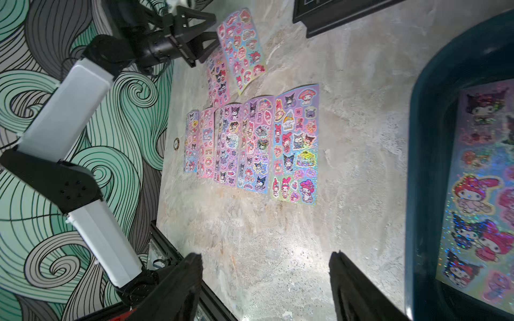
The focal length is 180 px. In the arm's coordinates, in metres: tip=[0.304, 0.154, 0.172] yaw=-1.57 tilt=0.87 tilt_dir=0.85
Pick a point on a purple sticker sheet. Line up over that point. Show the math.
Purple sticker sheet: at (475, 266)
Going straight down, the gripper lands at: (356, 211)
Error right in the picture ≈ 0.094 m
Error up in the picture ≈ -0.029 m
Picture right, in the arm's axes = (cos(yaw), sin(yaw)) = (cos(-1.57), sin(-1.57)) = (0.001, -1.000)
Picture up, in the arm's axes = (-sin(yaw), cos(yaw)) = (1.000, 0.001)
Move = error right * picture right + error up * picture up = 0.094 * (0.001, -1.000) + (-0.029) * (1.000, 0.001) = (-0.029, -0.094) m
New position = tip + move = (0.304, 0.154) + (-0.029, -0.094) = (0.275, 0.060) m
Length of the move = sqrt((-0.029)^2 + (-0.094)^2) = 0.098 m
Lined up before moving (within 0.02 m)? 0.098 >= 0.02, so no
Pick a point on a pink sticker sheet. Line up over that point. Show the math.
Pink sticker sheet: at (257, 108)
Going straight down, the gripper lands at: (356, 211)
Error right in the picture ≈ -0.162 m
Error up in the picture ≈ 0.154 m
Picture right, in the arm's axes = (cos(yaw), sin(yaw)) = (cos(-1.57), sin(-1.57)) = (0.001, -1.000)
Picture up, in the arm's axes = (-sin(yaw), cos(yaw)) = (1.000, 0.001)
Move = error right * picture right + error up * picture up = -0.162 * (0.001, -1.000) + 0.154 * (1.000, 0.001) = (0.154, 0.162) m
New position = tip + move = (0.304, 0.154) + (0.154, 0.162) = (0.458, 0.316) m
Length of the move = sqrt(0.154^2 + 0.162^2) = 0.224 m
Lined up before moving (within 0.02 m)? 0.224 >= 0.02, so no
